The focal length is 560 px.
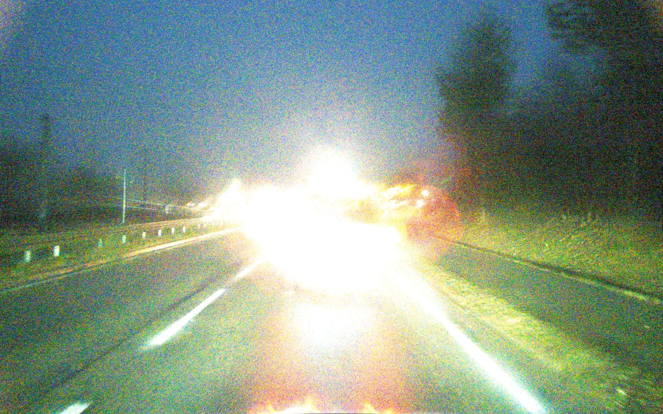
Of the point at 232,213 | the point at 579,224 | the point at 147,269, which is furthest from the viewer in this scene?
the point at 232,213

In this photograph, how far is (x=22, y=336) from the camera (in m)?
6.54

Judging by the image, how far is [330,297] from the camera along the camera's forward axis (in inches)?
360

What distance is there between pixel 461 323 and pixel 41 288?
296 inches

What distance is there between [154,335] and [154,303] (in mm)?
2164

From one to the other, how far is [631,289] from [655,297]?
5.05ft

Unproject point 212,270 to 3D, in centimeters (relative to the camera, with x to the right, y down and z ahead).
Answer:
(-293, 152, 1318)

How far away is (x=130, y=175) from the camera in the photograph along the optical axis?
741 inches

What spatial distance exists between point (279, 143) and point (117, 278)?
6.25m

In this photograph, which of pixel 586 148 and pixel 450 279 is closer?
pixel 450 279

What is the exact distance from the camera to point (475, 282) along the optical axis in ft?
33.5

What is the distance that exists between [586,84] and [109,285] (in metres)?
16.7

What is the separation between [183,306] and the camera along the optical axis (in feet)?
28.0

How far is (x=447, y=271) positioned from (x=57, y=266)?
336 inches

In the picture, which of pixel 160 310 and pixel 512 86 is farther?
pixel 512 86

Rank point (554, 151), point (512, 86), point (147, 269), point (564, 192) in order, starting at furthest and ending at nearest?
point (512, 86) → point (554, 151) → point (564, 192) → point (147, 269)

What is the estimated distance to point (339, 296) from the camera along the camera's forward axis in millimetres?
9119

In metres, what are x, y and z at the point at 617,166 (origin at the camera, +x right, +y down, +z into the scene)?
(8.45, -1.08, 16.81)

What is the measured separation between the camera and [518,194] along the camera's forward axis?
83.3ft

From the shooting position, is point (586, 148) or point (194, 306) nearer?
point (194, 306)

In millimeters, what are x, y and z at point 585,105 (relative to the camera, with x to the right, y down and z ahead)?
(9049, -3420, 20324)

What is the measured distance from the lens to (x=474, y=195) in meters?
32.5

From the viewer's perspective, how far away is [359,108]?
7.32 m
